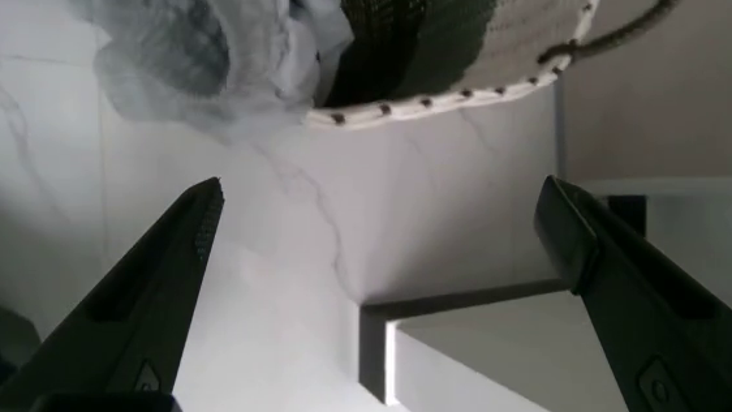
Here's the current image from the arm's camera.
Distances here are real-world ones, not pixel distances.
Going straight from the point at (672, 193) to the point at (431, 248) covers 491 millimeters.
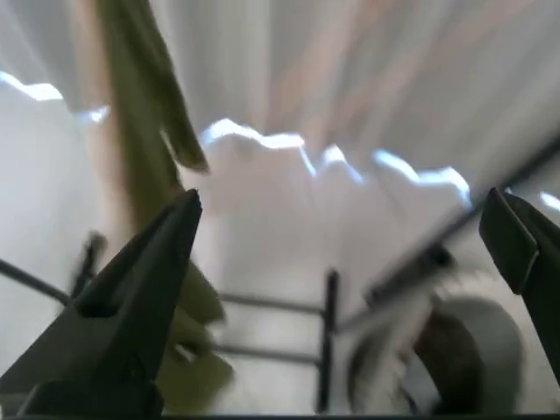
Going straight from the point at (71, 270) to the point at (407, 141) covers 1087 millimeters.
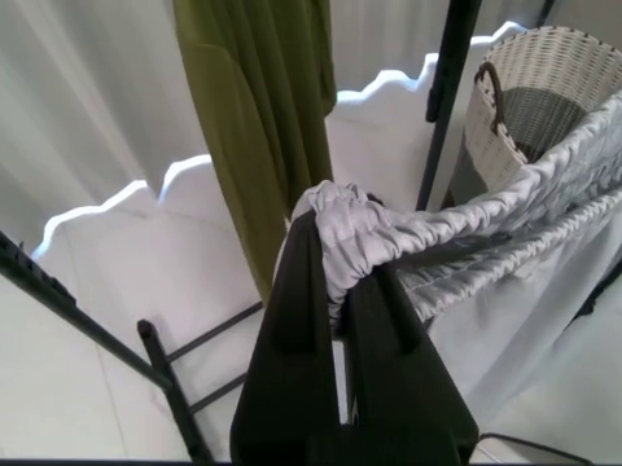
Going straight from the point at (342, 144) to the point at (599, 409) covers 977 millimeters.
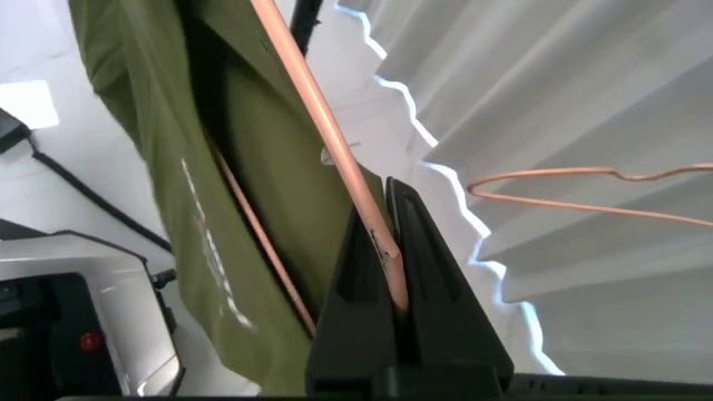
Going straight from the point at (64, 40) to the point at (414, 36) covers 1115 millimeters.
